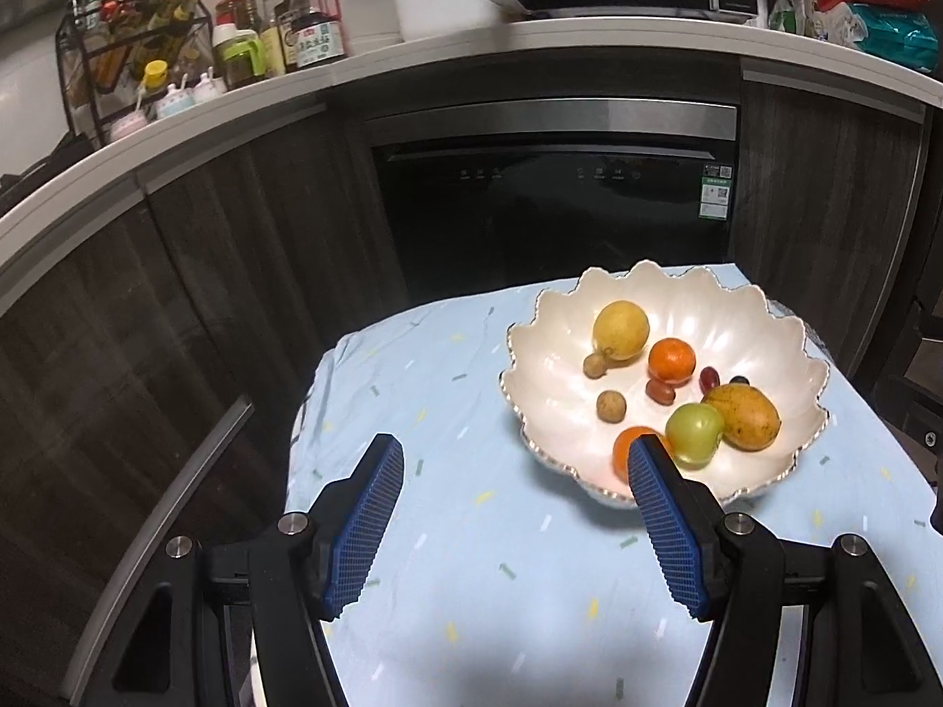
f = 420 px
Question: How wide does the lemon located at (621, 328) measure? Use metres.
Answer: About 0.054 metres.

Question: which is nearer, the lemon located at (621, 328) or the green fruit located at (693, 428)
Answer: The green fruit.

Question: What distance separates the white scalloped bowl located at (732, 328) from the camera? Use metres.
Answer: About 0.389 metres.

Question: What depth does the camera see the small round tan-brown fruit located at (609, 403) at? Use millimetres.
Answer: About 346 millimetres.

